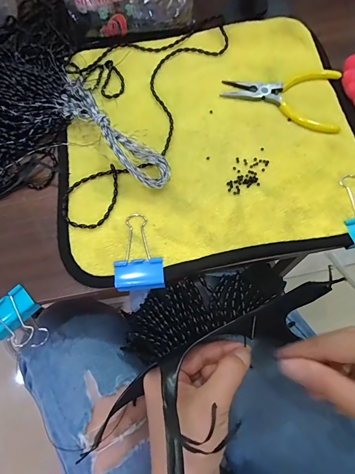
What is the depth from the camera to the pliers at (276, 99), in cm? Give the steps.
Opposite edges: (222, 82), (339, 131)
True span across the view ≈ 12.8 cm
Apparent span = √((339 − 222)² + (131 − 82)²) = 127 px
Focal length ≈ 320 px
Distance = focal length × true span / apparent span = 320 × 12.8 / 127 = 32.3 cm
